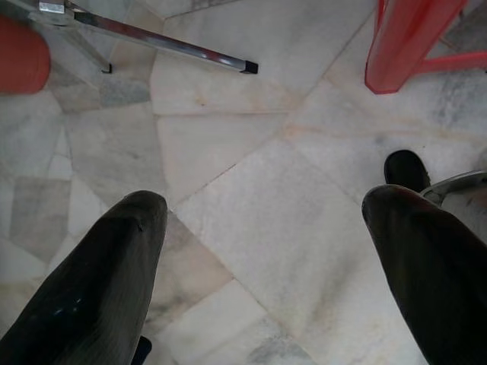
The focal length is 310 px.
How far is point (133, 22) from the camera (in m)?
0.736
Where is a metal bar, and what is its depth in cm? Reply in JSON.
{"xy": [100, 24], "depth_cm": 46.0}
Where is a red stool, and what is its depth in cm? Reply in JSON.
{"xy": [409, 26], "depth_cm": 32.8}
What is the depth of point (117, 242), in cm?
6.7
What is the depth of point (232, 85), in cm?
66.8
